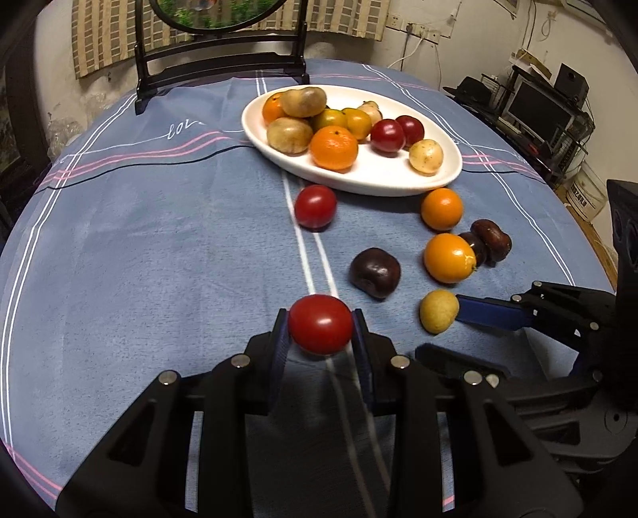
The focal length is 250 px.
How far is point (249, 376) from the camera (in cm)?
7.3
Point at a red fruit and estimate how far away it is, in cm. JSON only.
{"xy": [386, 135], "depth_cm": 23.0}
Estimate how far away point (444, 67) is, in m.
0.968
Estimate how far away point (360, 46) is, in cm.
85.9
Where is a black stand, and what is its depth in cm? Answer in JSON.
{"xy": [293, 63], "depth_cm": 41.5}
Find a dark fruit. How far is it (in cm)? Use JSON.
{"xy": [375, 272], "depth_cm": 14.1}
